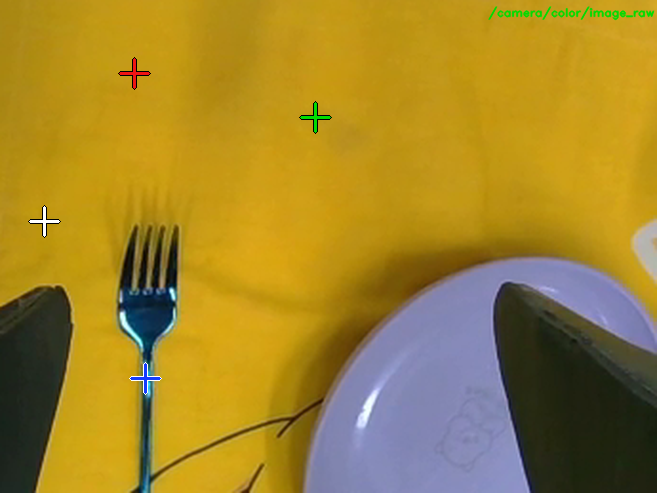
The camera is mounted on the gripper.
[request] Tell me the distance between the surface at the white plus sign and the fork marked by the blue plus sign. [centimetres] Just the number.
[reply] 7.9
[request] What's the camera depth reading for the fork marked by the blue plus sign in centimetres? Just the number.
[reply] 31.0
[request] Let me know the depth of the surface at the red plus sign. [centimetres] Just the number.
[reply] 27.5
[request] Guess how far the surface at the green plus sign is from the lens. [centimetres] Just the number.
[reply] 30.7
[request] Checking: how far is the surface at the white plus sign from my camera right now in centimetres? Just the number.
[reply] 27.9
